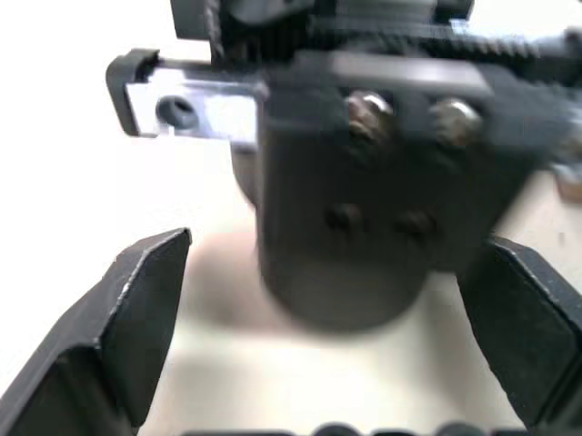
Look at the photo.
foreground pick, the spot at pixel (127,282) vs the spot at pixel (3,322): spot at pixel (127,282)
the spot at pixel (97,394) depth from viewpoint (inches): 2.4
the spot at pixel (187,113) distance to camera (inches): 2.8
the spot at pixel (158,93) range from camera (inches): 2.6
